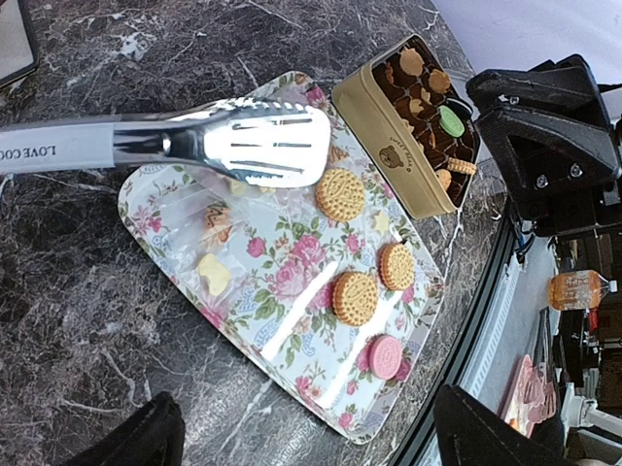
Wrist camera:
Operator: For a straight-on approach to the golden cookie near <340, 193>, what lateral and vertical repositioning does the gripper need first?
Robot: 28 mm right and 4 mm up
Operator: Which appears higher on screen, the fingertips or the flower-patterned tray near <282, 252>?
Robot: the flower-patterned tray near <282, 252>
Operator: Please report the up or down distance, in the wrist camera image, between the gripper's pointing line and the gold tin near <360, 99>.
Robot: 84 mm up
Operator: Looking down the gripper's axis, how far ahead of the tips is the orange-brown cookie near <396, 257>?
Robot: about 221 mm
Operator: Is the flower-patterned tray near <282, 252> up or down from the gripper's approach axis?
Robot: down
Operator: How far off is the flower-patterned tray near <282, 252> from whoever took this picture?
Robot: about 255 mm
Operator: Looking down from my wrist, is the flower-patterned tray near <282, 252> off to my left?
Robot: yes
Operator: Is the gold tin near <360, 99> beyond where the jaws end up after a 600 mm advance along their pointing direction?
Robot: no
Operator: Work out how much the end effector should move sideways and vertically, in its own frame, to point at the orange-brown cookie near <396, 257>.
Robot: 88 mm right and 64 mm down
